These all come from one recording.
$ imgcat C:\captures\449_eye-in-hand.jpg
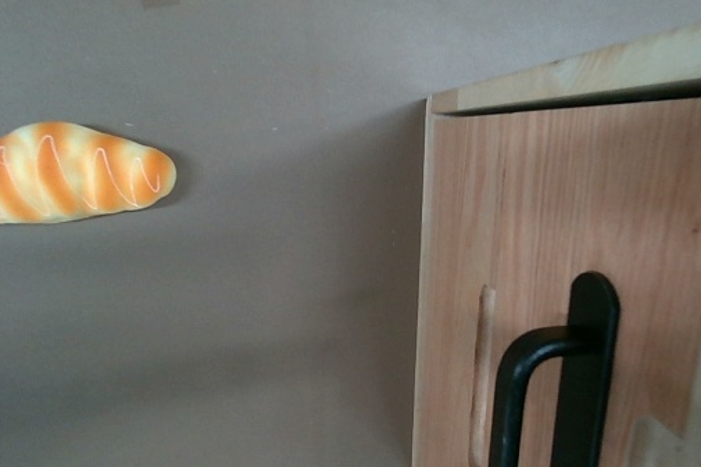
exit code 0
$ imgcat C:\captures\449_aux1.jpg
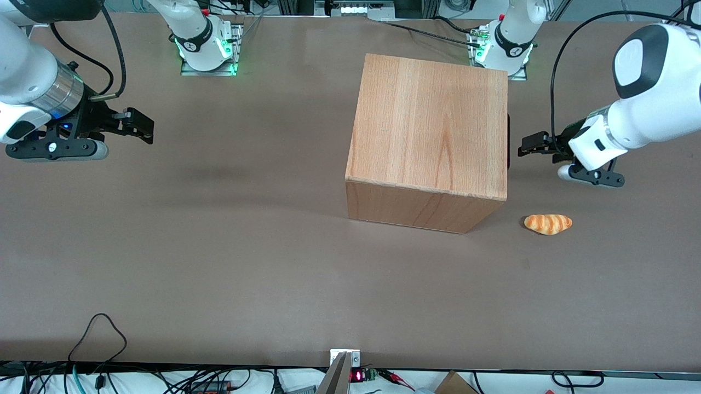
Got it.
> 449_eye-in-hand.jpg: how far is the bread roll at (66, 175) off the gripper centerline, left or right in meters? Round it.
0.21 m to the left
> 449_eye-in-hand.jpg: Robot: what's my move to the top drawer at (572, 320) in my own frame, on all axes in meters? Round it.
0.07 m to the right / 0.03 m up / 0.04 m forward
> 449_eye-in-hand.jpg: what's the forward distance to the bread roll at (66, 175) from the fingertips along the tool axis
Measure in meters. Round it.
0.19 m
